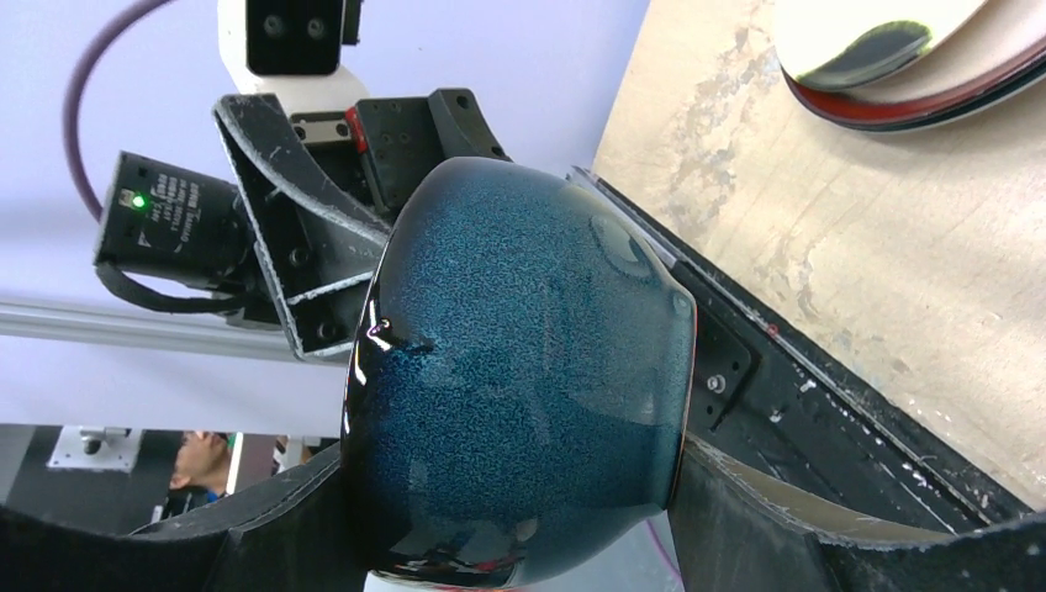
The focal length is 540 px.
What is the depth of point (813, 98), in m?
0.313
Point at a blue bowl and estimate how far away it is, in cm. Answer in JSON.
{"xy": [517, 394], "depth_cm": 10.3}
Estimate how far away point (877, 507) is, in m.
0.280
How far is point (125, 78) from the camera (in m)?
0.510
